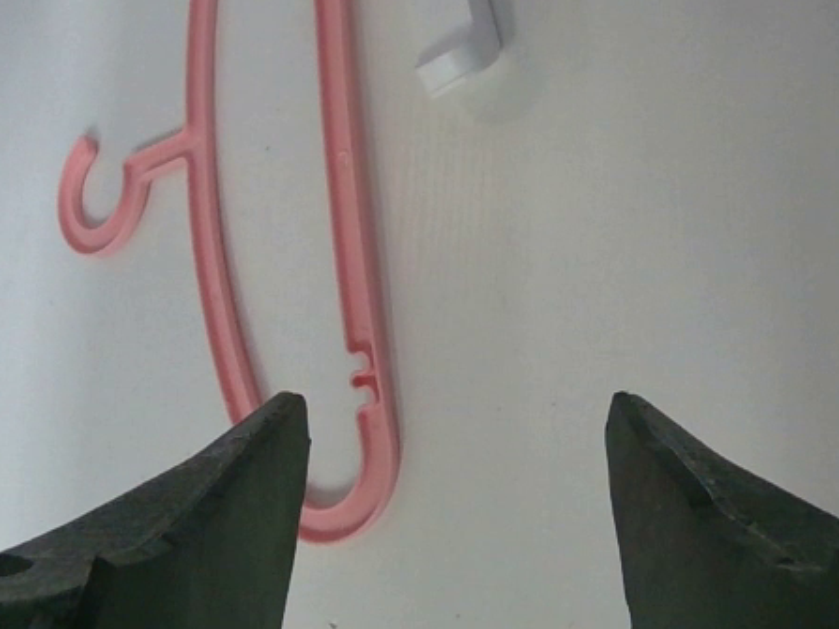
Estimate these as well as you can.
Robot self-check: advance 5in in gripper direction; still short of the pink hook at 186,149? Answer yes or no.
yes
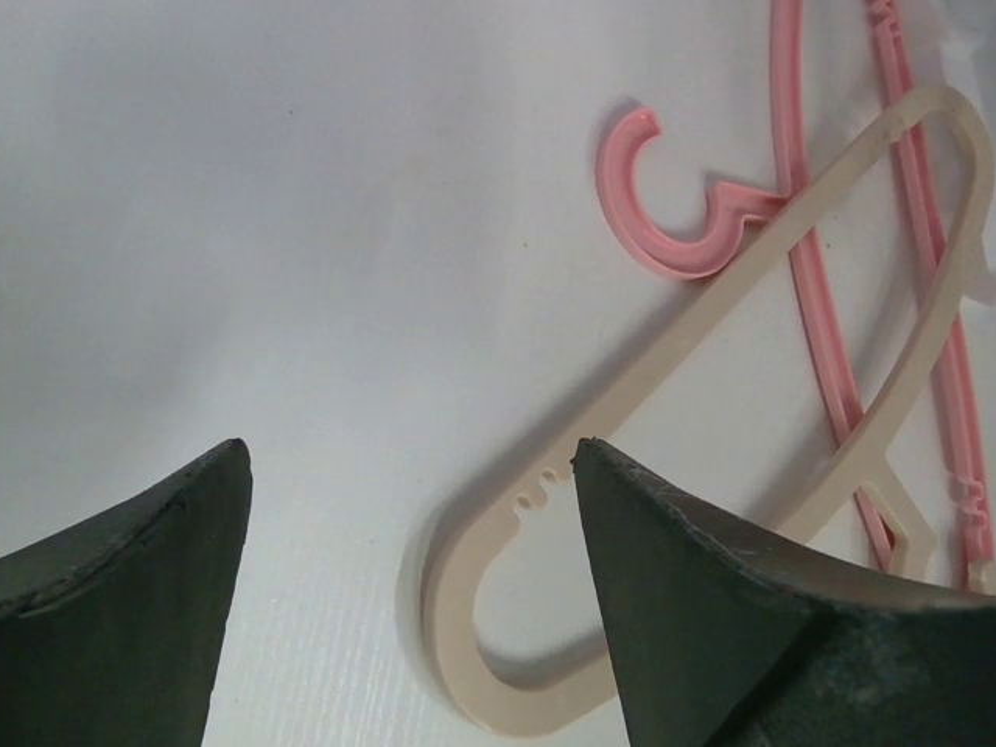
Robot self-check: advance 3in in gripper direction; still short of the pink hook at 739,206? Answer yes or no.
yes
